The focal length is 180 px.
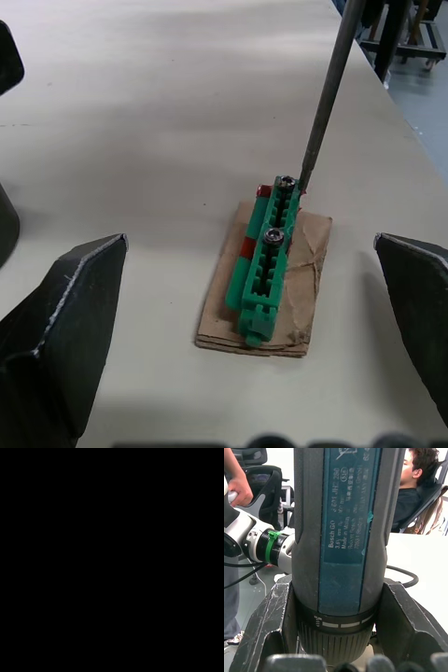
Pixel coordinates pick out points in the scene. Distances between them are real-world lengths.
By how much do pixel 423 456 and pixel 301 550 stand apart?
3.870ft

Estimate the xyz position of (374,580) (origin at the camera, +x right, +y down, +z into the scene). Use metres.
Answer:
(0.014, 0.007, 0.068)

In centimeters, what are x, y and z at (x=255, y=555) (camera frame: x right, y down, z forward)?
(-12.3, -0.7, 27.2)

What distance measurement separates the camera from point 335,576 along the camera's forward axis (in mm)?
63

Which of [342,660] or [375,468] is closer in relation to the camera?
[375,468]

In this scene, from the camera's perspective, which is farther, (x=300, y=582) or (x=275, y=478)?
(x=275, y=478)

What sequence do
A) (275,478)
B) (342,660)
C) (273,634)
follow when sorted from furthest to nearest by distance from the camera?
1. (275,478)
2. (342,660)
3. (273,634)

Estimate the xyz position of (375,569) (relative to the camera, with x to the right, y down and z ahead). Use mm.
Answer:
(14, 3, 66)

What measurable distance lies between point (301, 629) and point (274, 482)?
1109mm

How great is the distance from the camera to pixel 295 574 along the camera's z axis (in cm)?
6.9

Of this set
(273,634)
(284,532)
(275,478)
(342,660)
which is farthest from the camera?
(275,478)

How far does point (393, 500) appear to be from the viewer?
0.063 m

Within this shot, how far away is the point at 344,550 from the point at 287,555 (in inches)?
8.38

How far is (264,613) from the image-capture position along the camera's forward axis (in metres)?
0.060

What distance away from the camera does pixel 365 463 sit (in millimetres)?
55

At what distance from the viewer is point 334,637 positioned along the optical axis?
0.075m

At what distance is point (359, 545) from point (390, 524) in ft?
0.046

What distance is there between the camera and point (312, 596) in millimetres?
68

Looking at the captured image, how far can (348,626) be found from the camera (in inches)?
2.87

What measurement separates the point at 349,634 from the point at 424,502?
1219mm

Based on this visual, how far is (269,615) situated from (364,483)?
0.052 m

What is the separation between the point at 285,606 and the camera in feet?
0.203

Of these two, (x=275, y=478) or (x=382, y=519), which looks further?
(x=275, y=478)
